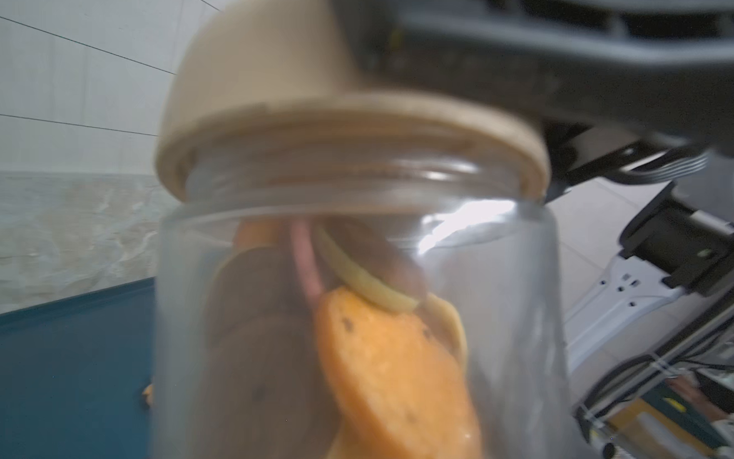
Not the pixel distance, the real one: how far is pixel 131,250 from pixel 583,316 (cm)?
63.8
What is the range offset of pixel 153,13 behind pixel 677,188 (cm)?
13.4
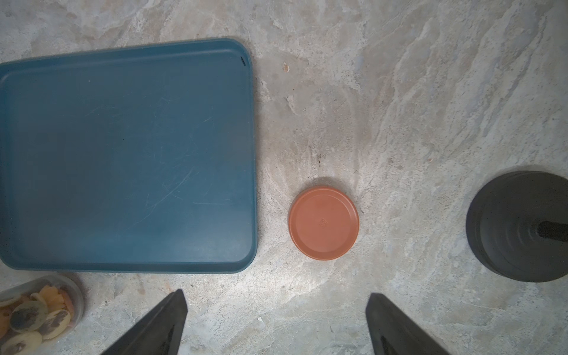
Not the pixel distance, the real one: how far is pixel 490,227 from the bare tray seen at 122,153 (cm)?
45.2
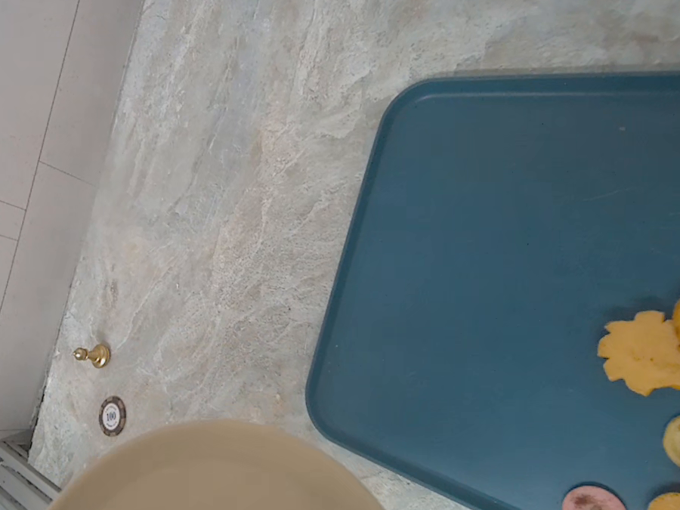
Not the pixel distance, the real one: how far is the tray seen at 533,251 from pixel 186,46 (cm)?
41.5
